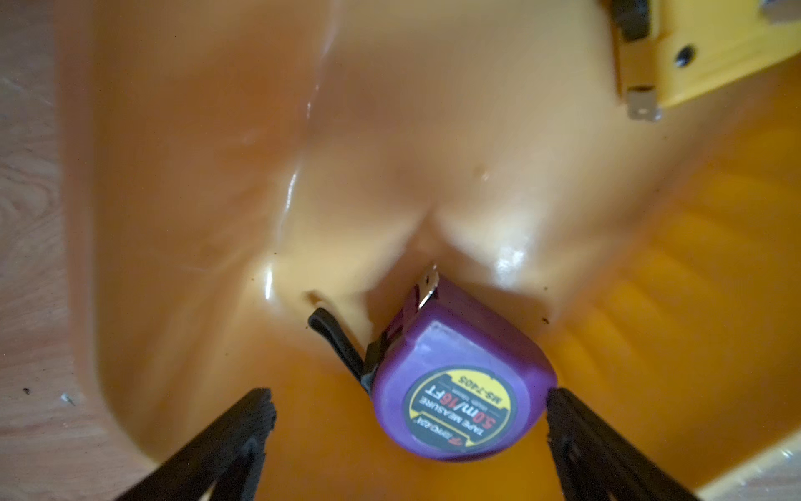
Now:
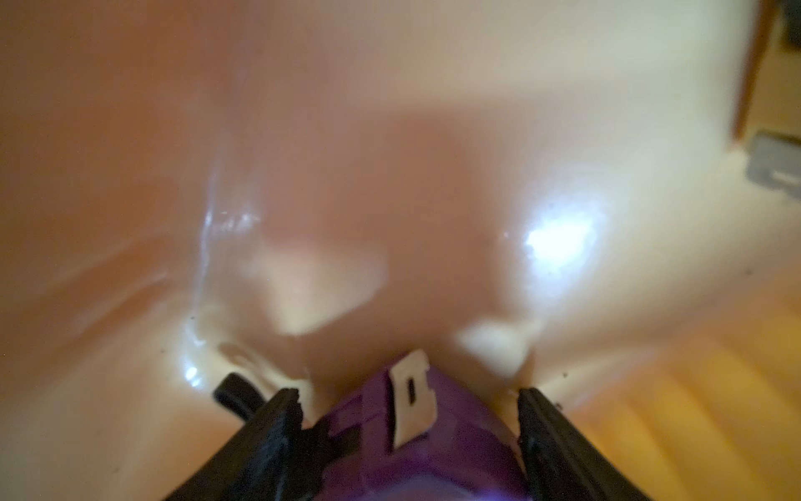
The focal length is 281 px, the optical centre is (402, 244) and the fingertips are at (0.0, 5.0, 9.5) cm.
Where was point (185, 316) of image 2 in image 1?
[270, 251]
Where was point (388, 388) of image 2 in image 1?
[416, 290]
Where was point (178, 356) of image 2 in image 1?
[263, 285]
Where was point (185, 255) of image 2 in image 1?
[278, 198]
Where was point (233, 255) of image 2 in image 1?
[306, 209]
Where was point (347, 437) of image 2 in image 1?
[395, 334]
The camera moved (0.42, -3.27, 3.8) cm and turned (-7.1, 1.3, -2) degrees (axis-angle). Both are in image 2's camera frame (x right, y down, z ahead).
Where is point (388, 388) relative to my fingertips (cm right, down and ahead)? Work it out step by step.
Match in image 1: (416, 290)
Lens distortion: small
With the camera's turn undone = (416, 290) rotated by (7.1, -1.3, 2) degrees = (408, 255)
Disparity in y = 255 − 388 = -133 px
Pixels from centre = 255 − 244 = 11 px
Depth = (focal length × move down − pixels from centre × move ahead) ÷ disparity = (281 × (-3.27) − 11 × 3.8) ÷ (-133) = (-918.87 − 41.8) ÷ (-133) = -960.67 ÷ (-133) = 7.2 cm
Right of the camera ≈ -0.4 cm
Down from the camera ≈ 3.5 cm
From the fingertips = (right, down, depth) − fingertips = (-0.4, 3.5, 7.2) − (0.0, 5.0, 9.5) = (-0.4, -1.5, -2.3) cm
If I closed now, would that point be between the fingertips? no
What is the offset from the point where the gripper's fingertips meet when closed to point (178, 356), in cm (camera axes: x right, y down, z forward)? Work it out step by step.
Match in image 1: (263, 285)
Lens distortion: small
With the camera's turn undone = (263, 285) rotated by (7.1, -1.3, 2) degrees = (256, 245)
Disparity in y = 245 − 356 = -111 px
Pixels from centre = 245 − 244 = 1 px
Depth = (focal length × move down − pixels from centre × move ahead) ÷ disparity = (281 × (-3.27) − 1 × 3.8) ÷ (-111) = (-918.87 − 3.8) ÷ (-111) = -922.67 ÷ (-111) = 8.3 cm
Right of the camera ≈ -6.7 cm
Down from the camera ≈ 3.1 cm
From the fingertips = (right, down, depth) − fingertips = (-6.7, 3.1, 8.3) − (0.0, 5.0, 9.5) = (-6.7, -1.9, -1.2) cm
If I closed now, would that point be between the fingertips? no
